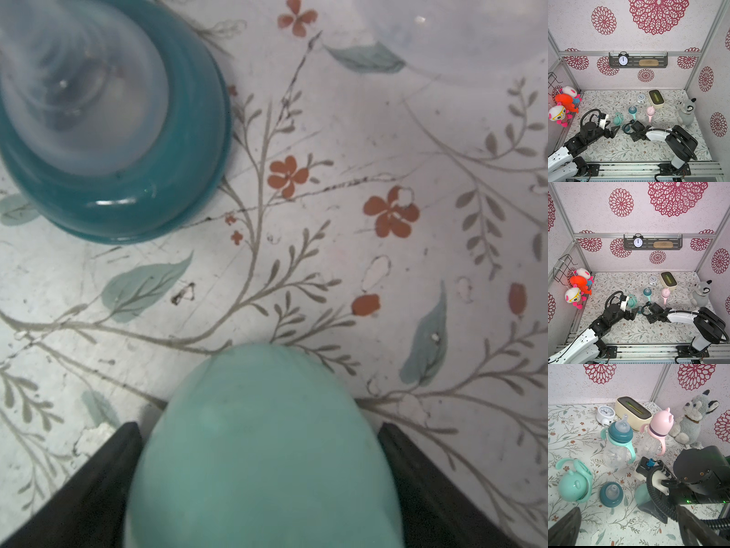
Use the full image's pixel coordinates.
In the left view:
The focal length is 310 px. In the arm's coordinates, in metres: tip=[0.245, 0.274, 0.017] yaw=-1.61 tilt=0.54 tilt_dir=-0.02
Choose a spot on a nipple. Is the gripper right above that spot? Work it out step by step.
Nipple: pixel (110, 123)
Going straight down, the gripper lands at: (261, 436)
Error right in the picture ≈ -0.039 m
Error up in the picture ≈ 0.084 m
Picture right, in the arm's axes = (cos(yaw), sin(yaw)) = (cos(-1.61), sin(-1.61)) = (-0.039, -0.999)
Picture up, in the arm's axes = (-sin(yaw), cos(yaw)) = (0.999, -0.039)
Move = error right × picture right + error up × picture up = -0.039 × (-0.039, -0.999) + 0.084 × (0.999, -0.039) = (0.085, 0.036) m
Goal = tip + move = (0.245, 0.274) + (0.085, 0.036) = (0.330, 0.310) m
Distance to move = √(0.085² + 0.036²) = 0.092 m
Lined up (within 0.02 m)? 0.092 ≥ 0.02, so no
